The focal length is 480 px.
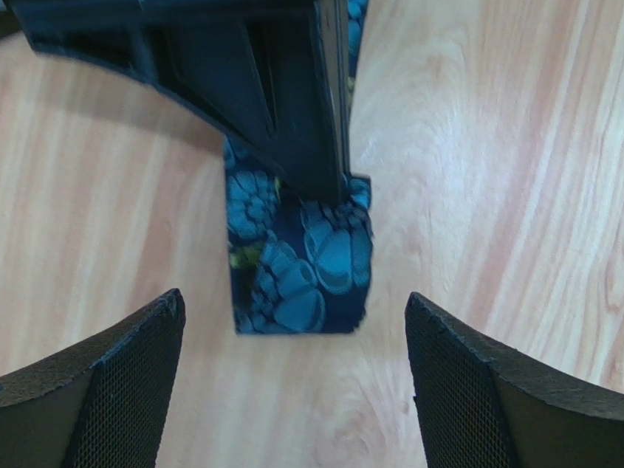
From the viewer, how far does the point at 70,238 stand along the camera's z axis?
21.1 centimetres

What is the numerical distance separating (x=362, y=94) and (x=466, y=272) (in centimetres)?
8.7

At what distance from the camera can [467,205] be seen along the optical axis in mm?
204

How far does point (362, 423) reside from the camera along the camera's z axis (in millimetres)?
206

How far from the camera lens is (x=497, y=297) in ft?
0.67

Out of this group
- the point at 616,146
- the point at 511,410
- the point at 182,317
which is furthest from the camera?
the point at 616,146

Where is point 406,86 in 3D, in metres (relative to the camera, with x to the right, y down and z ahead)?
(0.040, -0.062, 0.205)

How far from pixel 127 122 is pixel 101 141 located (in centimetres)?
1.5

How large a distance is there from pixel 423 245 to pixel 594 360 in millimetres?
86

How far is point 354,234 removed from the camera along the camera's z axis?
17.5cm

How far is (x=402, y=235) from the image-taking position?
205mm

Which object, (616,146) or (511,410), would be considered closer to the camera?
(511,410)

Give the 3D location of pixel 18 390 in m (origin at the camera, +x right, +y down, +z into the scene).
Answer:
(-0.046, 0.025, 0.072)

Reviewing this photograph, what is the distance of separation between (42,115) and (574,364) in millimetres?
255

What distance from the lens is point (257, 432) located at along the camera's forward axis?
0.681 ft

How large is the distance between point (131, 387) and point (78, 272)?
12.9cm

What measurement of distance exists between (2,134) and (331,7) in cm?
16.4

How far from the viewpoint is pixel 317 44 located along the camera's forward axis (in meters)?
0.14

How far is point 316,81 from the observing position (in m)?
0.15

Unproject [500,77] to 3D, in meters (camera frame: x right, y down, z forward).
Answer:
(0.078, -0.065, 0.204)

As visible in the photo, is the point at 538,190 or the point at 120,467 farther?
the point at 538,190

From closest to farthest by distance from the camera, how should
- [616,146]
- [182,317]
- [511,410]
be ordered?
[511,410], [182,317], [616,146]
